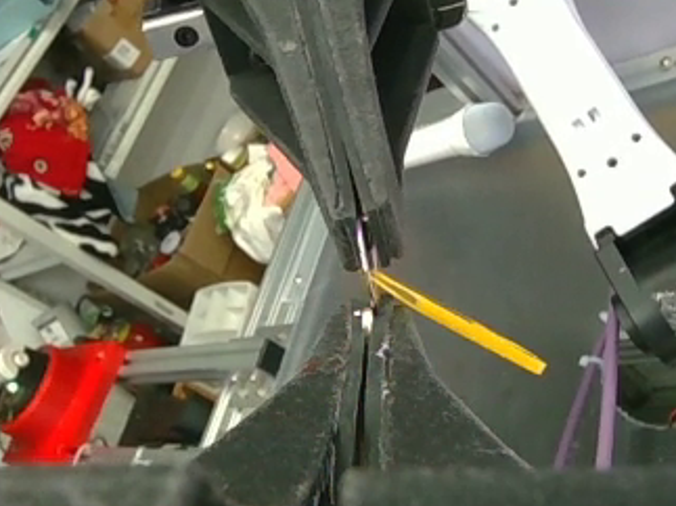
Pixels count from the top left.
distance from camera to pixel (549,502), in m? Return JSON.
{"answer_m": 0.033}
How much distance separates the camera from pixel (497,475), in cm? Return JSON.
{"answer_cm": 3.4}
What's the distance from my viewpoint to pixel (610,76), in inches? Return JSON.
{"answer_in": 17.2}
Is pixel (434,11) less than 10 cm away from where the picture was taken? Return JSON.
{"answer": false}
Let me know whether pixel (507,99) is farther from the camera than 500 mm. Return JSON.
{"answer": true}
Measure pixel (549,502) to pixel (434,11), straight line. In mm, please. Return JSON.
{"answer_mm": 177}
